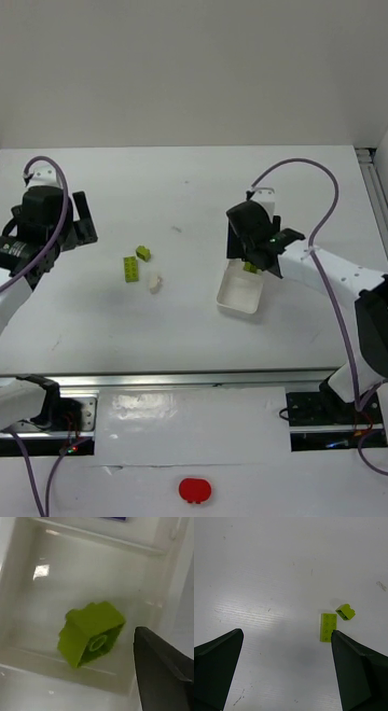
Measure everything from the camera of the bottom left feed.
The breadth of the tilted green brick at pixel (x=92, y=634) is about 41 mm.
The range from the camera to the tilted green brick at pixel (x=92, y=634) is 183 mm.
